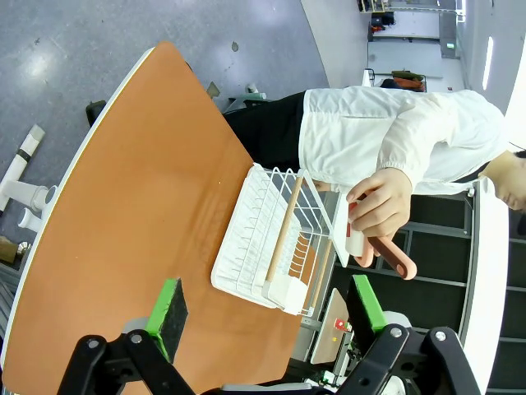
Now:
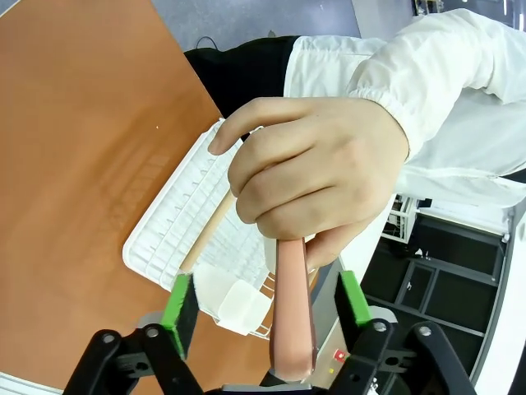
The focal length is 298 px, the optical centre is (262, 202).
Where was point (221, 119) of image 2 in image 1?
[254, 164]
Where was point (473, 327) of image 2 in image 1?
[455, 279]
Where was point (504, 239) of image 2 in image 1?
[469, 194]
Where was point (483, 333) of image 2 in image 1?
[465, 283]
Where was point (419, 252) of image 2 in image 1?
hidden
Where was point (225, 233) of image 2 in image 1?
[263, 244]
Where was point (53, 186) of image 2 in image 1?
[165, 246]
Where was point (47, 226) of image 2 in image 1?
[165, 275]
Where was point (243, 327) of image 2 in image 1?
[295, 309]
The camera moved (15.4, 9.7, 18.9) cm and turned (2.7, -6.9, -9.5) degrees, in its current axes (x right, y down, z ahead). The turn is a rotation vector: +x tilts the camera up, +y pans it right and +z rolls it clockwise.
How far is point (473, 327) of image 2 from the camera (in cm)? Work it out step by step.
Same point in image 1: (455, 279)
Lens distortion: too large to triangulate
Estimated depth ≈ 352.3 cm
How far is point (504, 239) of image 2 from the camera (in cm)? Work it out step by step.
Same point in image 1: (469, 194)
Lens distortion: too large to triangulate
Estimated depth ≈ 399.6 cm
